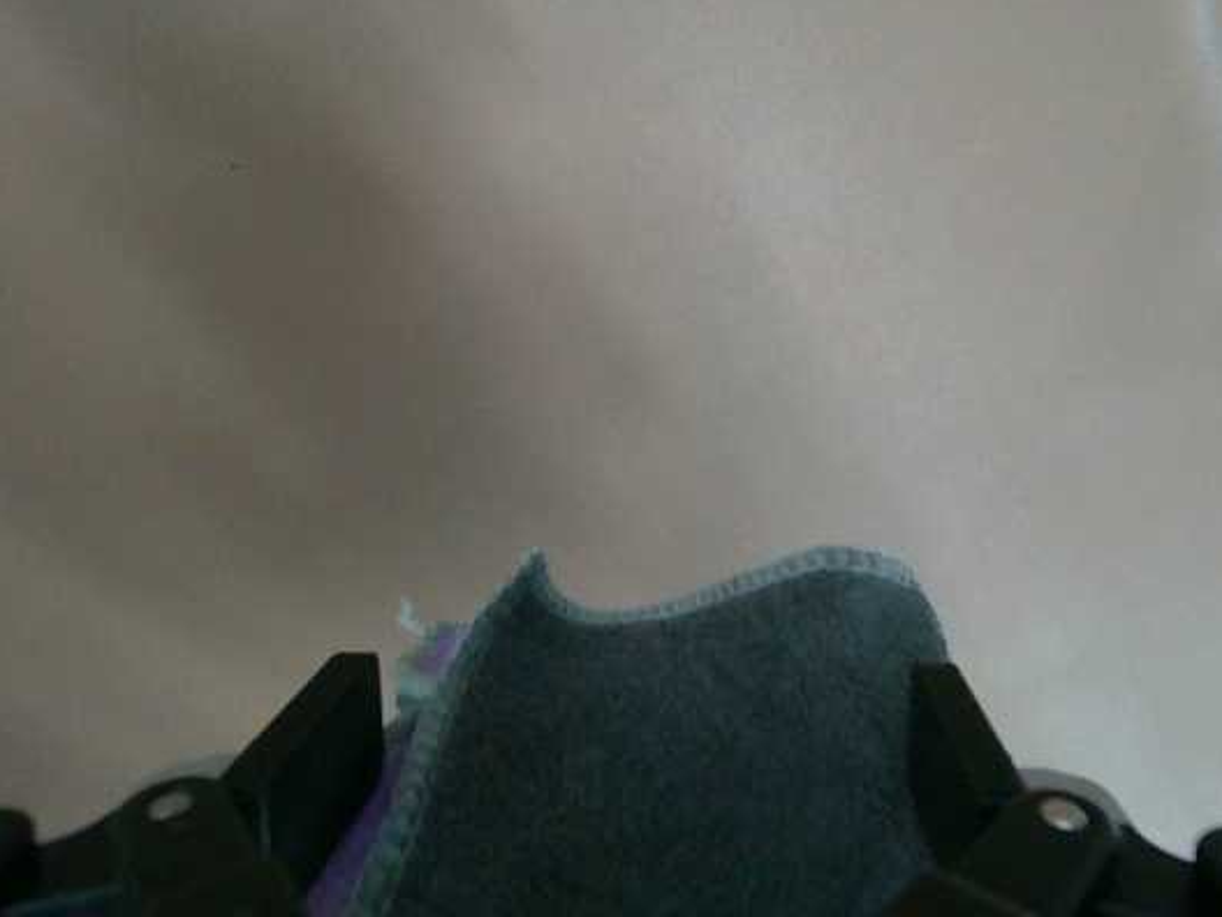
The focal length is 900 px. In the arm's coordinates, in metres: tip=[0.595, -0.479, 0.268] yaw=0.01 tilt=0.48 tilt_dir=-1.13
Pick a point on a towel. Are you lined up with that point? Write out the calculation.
Towel: at (676, 735)
Going straight down, the gripper lands at: (647, 710)
Offset right in the picture ≈ 0.005 m
Offset up in the picture ≈ -0.001 m
Picture right, in the arm's axes = (cos(yaw), sin(yaw)) = (cos(0.01), sin(0.01)) = (1.000, 0.010)
Picture up, in the arm's axes = (-sin(yaw), cos(yaw)) = (-0.010, 1.000)
Move = offset right × picture right + offset up × picture up = 0.005 × (1.000, 0.010) + (-0.001) × (-0.010, 1.000) = (0.005, -0.001) m
Target = tip + move = (0.595, -0.479) + (0.005, -0.001) = (0.600, -0.480) m
Length of the move = √(0.005² + (-0.001)²) = 0.005 m
Lined up (within 0.02 m)? 0.005 < 0.02, so yes
